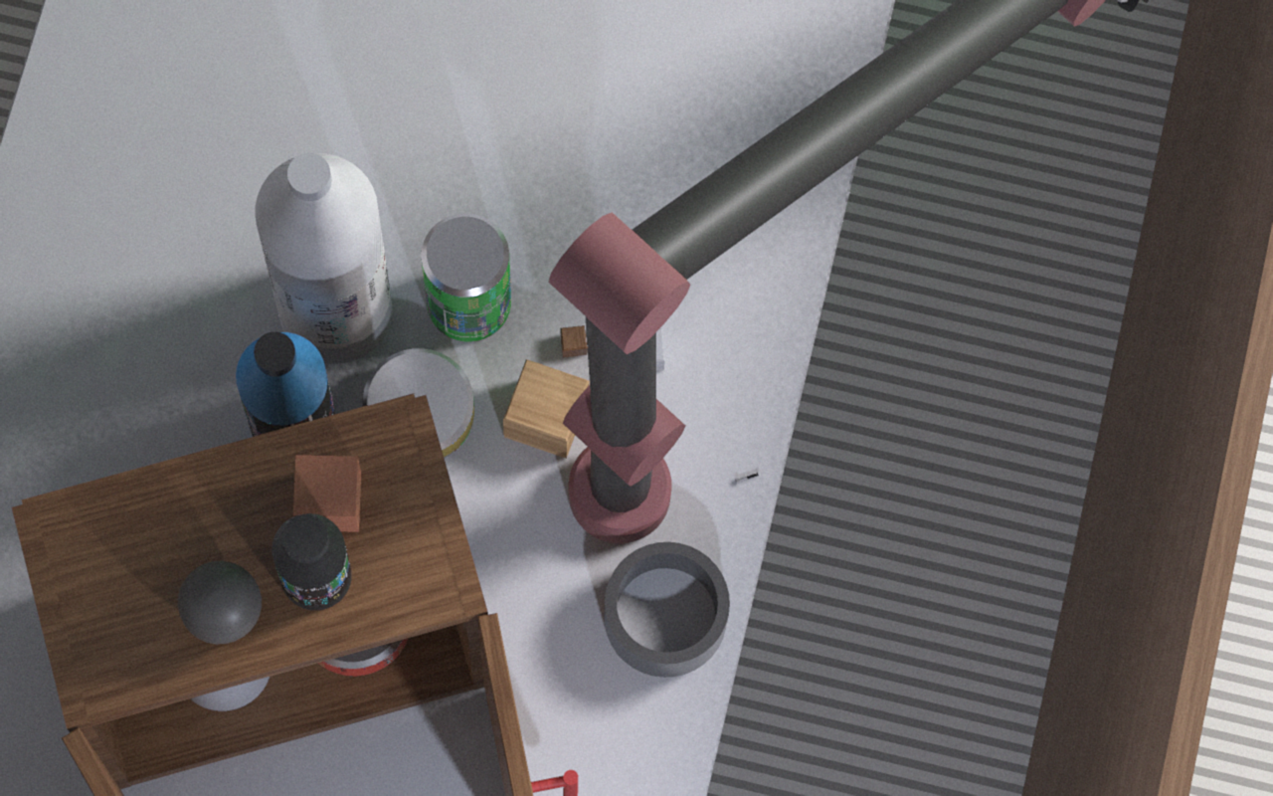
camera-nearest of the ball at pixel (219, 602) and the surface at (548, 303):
The ball at pixel (219, 602)
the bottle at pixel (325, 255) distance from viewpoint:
2.52m
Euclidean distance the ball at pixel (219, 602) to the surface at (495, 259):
0.40m
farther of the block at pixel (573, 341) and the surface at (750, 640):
The surface at (750, 640)
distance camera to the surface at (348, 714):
2.66m
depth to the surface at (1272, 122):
2.59m
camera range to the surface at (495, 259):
2.65m
